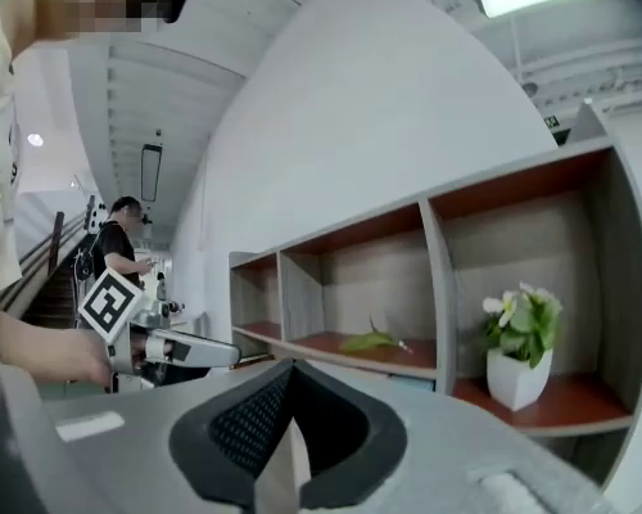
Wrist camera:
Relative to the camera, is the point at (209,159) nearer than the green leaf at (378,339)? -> no
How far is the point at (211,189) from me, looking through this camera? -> about 144.0 cm
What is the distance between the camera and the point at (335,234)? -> about 35.0 cm
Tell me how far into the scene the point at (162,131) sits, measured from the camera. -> about 145.8 cm
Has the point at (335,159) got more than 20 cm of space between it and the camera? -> yes
